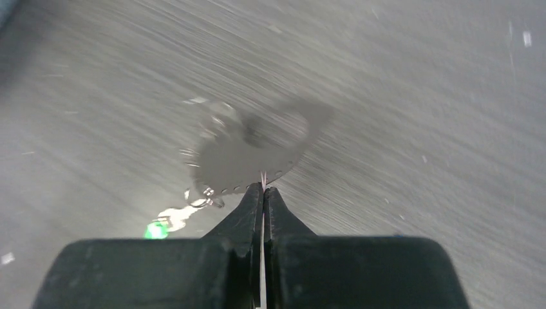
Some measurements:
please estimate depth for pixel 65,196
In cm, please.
32.8 centimetres
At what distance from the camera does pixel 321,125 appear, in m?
0.302 metres
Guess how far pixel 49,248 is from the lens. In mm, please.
323 millimetres
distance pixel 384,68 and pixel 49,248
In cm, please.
43.4 centimetres
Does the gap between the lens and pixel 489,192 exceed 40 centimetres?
no
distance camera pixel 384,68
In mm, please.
301 millimetres
